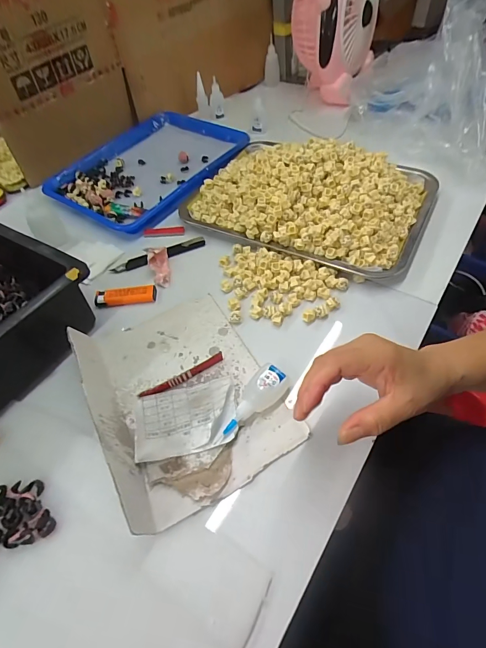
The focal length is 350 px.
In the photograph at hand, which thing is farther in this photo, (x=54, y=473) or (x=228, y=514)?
(x=54, y=473)

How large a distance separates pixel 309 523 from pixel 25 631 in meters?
0.239

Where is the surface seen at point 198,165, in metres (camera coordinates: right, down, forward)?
(-0.084, -0.300, 0.662)

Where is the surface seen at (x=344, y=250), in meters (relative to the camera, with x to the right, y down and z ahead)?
(0.134, -0.097, 0.461)

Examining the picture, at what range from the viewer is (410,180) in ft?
1.790

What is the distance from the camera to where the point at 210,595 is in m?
0.279

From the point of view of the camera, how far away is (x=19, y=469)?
0.347 m

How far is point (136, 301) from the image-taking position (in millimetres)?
474

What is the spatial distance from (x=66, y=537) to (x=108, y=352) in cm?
19.1

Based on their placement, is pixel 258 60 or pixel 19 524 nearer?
pixel 19 524

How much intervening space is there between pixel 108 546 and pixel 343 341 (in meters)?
0.322

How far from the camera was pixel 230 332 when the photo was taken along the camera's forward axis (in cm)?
43.1

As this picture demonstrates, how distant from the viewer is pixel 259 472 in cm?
32.8

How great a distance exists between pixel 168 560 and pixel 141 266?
0.368m

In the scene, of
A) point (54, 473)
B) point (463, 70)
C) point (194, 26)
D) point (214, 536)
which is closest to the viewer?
point (214, 536)

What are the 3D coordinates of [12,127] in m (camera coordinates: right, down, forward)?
(-0.391, -0.334, 0.596)

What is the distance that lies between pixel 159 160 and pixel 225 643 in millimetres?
719

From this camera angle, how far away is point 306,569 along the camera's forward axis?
11.12 inches

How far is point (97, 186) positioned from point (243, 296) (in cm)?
37.8

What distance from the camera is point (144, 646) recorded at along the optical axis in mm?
265

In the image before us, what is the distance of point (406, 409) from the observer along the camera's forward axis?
0.862ft

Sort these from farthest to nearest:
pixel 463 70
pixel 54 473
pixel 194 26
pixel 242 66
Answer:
pixel 242 66
pixel 194 26
pixel 463 70
pixel 54 473
